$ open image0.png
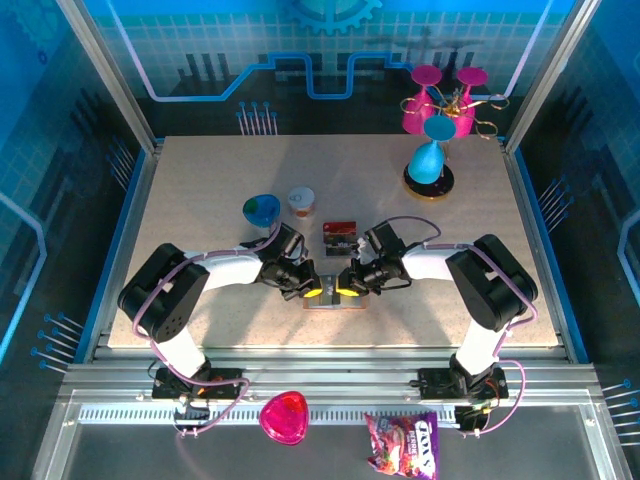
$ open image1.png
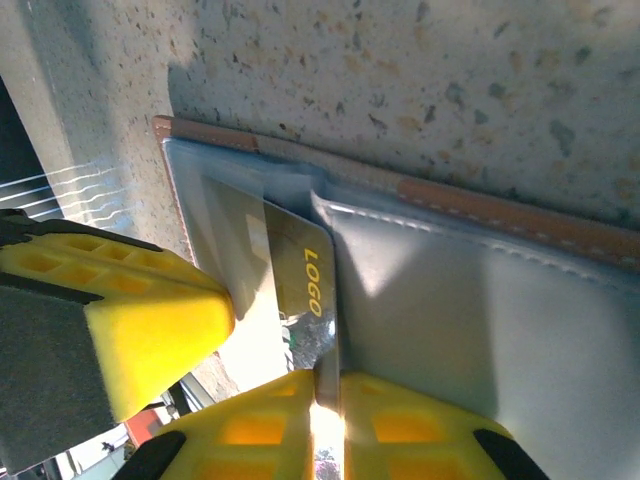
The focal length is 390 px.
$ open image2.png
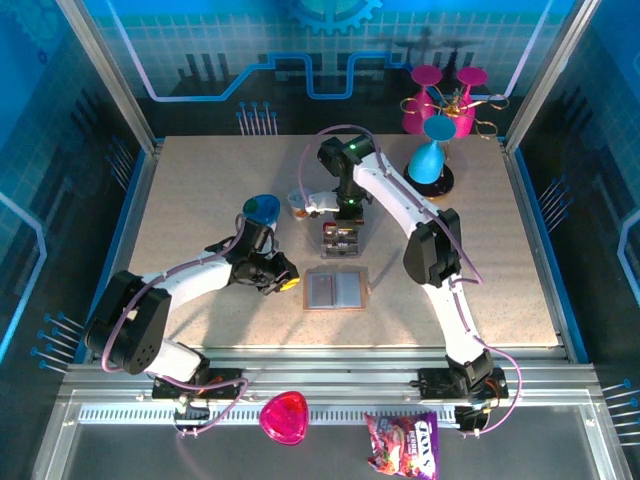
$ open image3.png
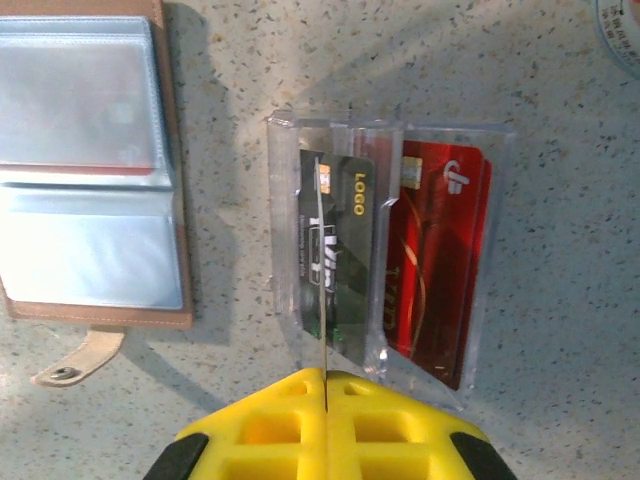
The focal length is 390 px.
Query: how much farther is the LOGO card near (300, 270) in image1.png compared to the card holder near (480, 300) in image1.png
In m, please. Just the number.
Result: 0.028
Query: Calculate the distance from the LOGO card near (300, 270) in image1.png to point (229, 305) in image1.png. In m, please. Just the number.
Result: 0.045
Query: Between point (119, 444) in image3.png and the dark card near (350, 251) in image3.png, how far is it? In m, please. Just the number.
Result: 0.217
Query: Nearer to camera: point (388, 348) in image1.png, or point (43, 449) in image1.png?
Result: point (388, 348) in image1.png
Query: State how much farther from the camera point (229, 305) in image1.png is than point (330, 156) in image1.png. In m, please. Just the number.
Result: 0.046
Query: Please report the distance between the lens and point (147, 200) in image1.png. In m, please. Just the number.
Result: 0.192
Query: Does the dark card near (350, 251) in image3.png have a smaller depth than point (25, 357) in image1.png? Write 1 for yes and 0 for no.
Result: 0
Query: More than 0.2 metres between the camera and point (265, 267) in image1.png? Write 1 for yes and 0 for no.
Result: 0
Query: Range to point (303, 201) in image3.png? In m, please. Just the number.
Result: 0.161
